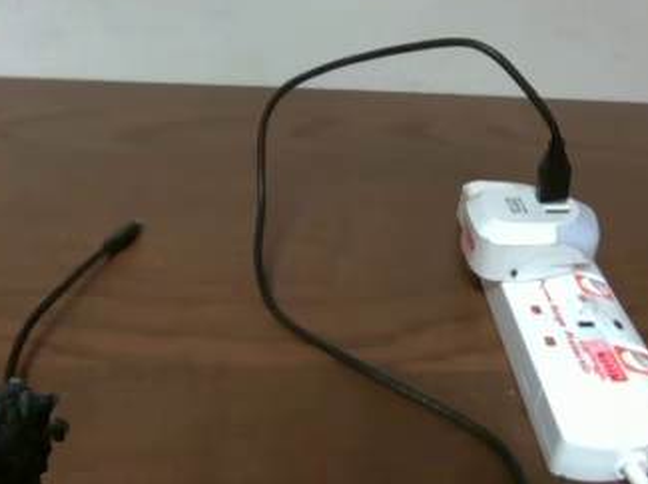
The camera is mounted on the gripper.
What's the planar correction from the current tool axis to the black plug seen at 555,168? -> Right by 10.4 centimeters, down by 5.1 centimeters.
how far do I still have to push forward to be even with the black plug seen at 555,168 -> 24.5 centimeters.
